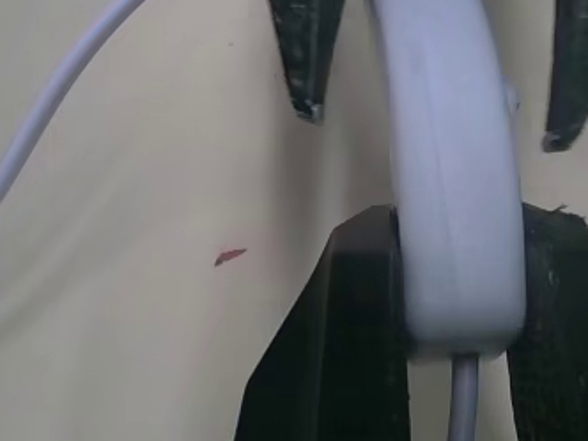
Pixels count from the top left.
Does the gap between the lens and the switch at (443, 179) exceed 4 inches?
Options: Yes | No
No

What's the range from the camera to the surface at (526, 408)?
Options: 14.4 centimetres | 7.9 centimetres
7.9 centimetres

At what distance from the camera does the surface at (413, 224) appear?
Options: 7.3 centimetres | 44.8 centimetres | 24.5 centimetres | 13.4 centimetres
7.3 centimetres

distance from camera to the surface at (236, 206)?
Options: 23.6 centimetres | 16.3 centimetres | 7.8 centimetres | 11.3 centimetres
16.3 centimetres

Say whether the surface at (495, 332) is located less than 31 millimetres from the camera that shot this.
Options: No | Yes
No

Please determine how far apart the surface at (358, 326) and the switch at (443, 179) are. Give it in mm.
18 millimetres.

